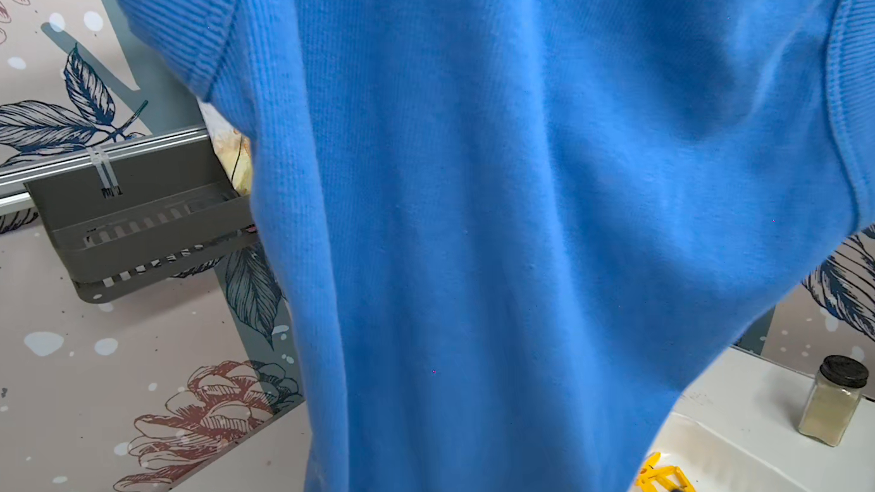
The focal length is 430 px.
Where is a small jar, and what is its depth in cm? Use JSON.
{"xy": [831, 405], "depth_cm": 53.0}
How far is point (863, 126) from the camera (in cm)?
15.9
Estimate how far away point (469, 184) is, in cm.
14.6
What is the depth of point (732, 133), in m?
0.16
